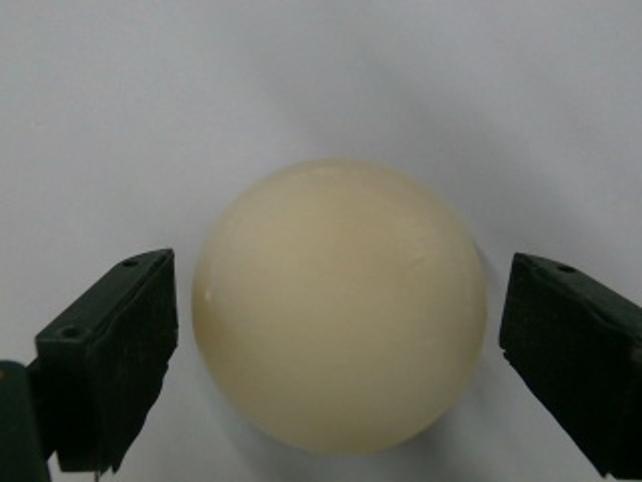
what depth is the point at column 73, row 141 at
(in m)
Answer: 0.127 metres
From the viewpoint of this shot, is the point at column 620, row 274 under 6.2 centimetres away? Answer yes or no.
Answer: no
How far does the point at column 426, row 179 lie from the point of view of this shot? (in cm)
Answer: 13.0 centimetres
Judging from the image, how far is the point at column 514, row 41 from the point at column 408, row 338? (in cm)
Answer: 10.2 centimetres
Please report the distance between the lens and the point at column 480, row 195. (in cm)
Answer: 13.0 centimetres
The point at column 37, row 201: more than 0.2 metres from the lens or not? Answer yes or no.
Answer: no
